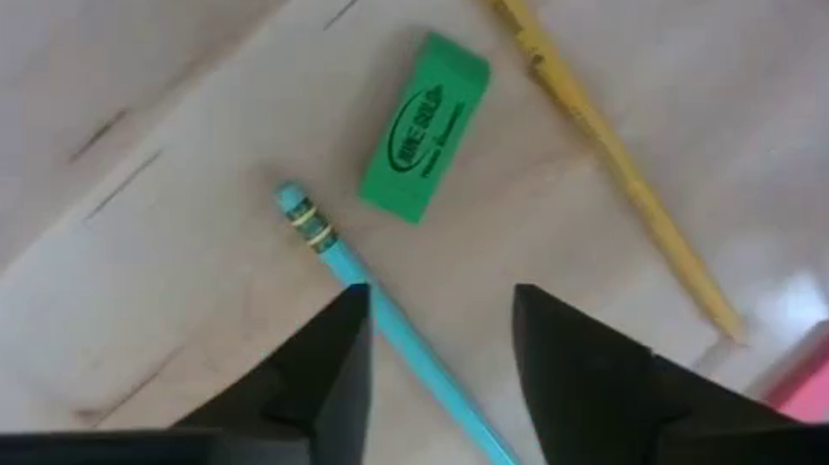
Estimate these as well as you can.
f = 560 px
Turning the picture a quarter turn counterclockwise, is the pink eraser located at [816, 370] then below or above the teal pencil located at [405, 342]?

Above

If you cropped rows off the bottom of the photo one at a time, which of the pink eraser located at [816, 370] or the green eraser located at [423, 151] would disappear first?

The pink eraser

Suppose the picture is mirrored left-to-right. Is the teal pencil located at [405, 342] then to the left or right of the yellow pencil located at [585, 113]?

Right

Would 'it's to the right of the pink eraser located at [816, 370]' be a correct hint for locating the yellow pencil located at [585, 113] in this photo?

No

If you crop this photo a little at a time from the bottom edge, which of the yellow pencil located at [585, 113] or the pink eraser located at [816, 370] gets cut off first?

The pink eraser

